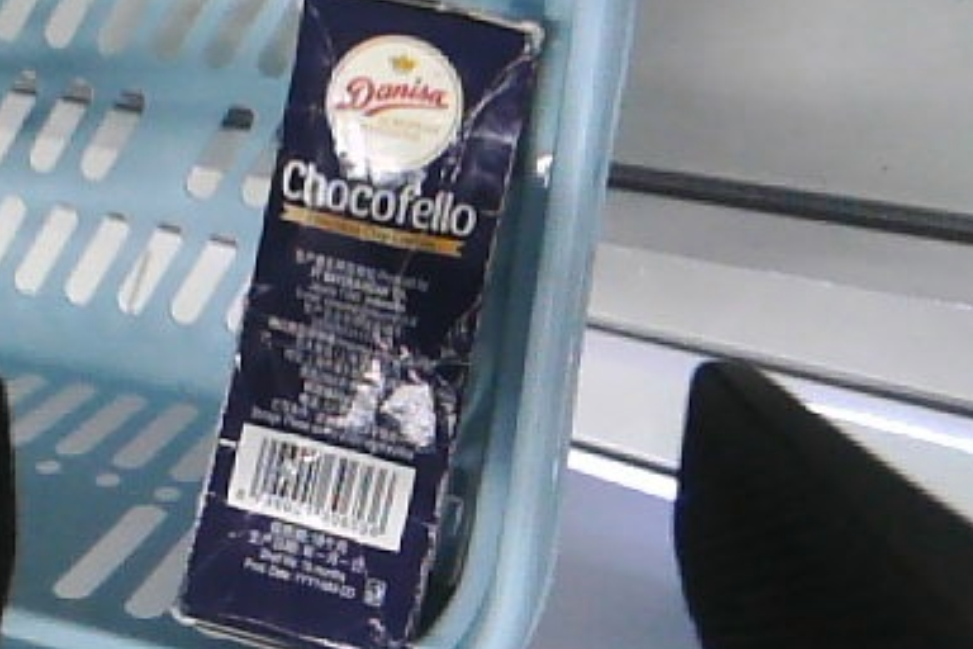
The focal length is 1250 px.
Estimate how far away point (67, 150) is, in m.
0.391
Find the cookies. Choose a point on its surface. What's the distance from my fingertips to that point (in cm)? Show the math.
Where the fingertips would meet: pixel (342, 464), depth: about 12.0 cm
Cookies: pixel (378, 318), depth: about 20.7 cm
Forward = object depth - fingertip depth = 20.7 - 12.0 = 8.7 cm
Right of the fingertips: about 0.6 cm
Down from the fingertips: about -0.2 cm
Total distance = sqrt(forward^2 + right^2 + down^2) = sqrt(8.7^2 + 0.6^2 + (-0.2)^2) = 8.7 cm
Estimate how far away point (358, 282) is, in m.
0.207
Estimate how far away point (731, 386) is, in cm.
11.0
